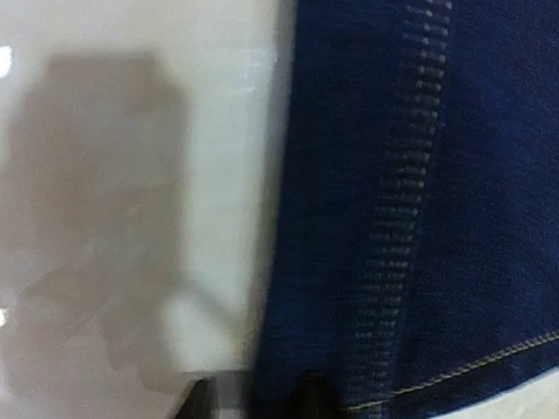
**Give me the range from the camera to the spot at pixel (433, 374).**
10.3 centimeters

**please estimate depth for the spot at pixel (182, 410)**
7.7 centimeters

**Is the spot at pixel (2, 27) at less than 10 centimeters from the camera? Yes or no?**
yes

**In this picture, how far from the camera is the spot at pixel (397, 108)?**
8.5 centimeters

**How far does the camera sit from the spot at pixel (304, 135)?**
8.2 centimeters

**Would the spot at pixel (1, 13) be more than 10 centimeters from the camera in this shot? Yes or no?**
no

